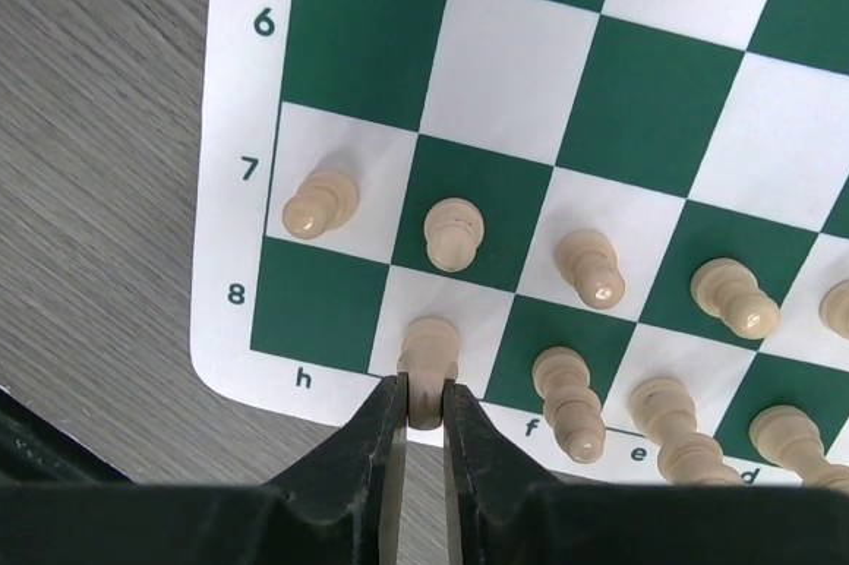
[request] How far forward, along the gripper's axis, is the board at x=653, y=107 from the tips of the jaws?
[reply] 5.3 centimetres
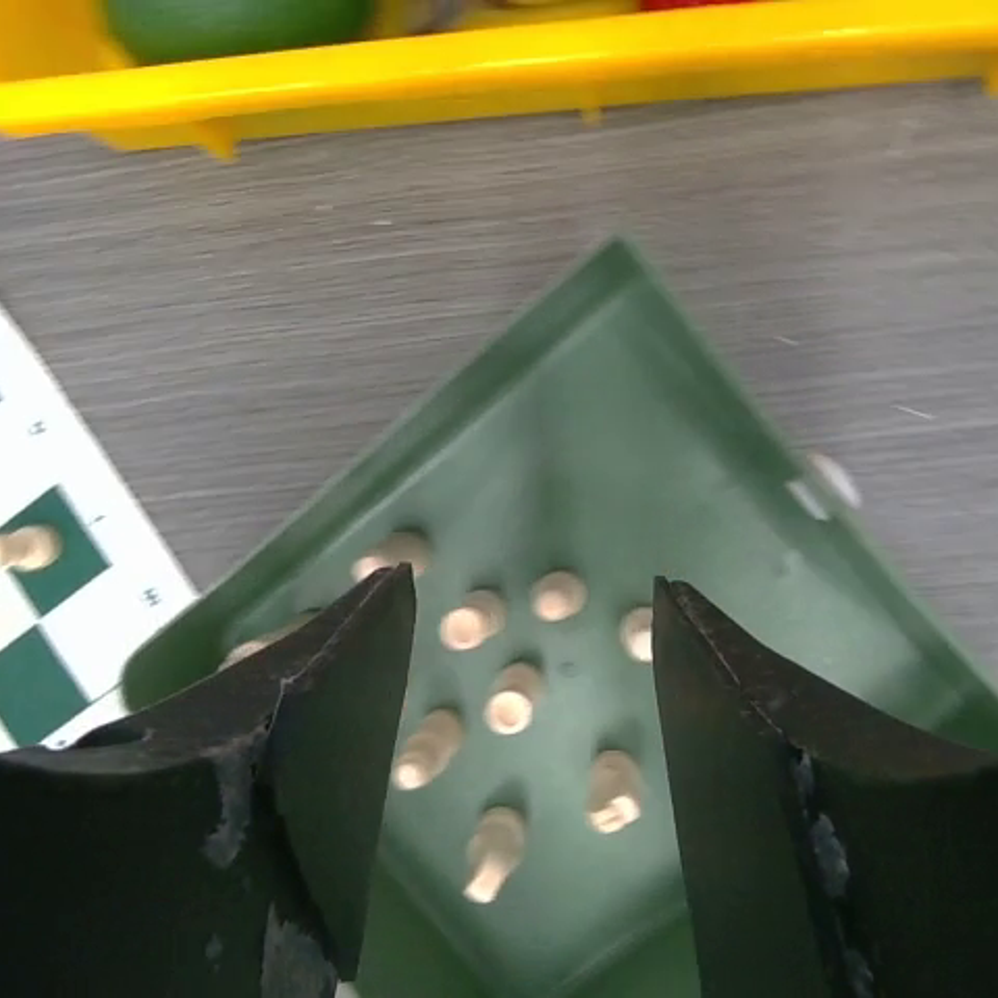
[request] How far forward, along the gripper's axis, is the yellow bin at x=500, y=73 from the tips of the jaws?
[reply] 15.1 centimetres
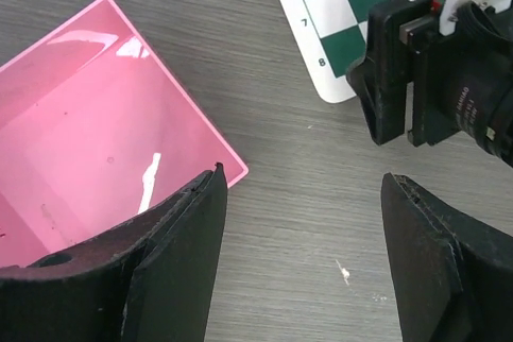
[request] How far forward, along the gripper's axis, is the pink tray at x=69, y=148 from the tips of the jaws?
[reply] 11.6 centimetres
